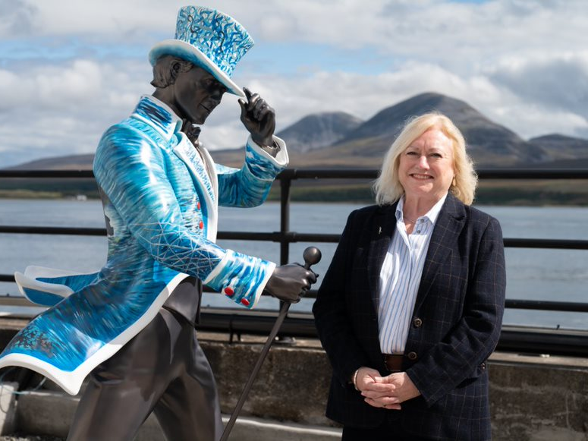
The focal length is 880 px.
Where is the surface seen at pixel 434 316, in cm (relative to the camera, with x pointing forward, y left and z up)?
(290, -46, -31)

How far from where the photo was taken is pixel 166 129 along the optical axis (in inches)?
111

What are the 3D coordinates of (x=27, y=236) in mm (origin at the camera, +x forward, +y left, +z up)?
(34652, 10457, -625)

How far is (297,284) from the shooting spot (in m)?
2.64

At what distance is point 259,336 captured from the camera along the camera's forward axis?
5.28 metres

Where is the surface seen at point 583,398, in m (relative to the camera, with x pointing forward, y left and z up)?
(4.60, -1.51, -0.92)

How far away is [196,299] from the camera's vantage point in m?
2.87

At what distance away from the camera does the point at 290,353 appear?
496 centimetres

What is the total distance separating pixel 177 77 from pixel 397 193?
0.90 m

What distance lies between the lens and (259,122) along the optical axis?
10.2 feet

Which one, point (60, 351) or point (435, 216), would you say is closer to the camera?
point (60, 351)

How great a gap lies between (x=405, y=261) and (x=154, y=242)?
888mm

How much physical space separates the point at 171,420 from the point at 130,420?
0.26 meters

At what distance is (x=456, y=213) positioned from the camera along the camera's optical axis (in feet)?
10.0

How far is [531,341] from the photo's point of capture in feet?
15.5

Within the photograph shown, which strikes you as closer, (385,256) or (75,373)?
(75,373)

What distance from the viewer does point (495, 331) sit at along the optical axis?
2916 mm

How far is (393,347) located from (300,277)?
1.60 ft

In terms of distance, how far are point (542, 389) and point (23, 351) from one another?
2996 millimetres

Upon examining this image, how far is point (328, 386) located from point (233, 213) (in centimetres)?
5006

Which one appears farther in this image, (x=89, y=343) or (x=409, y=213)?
(x=409, y=213)
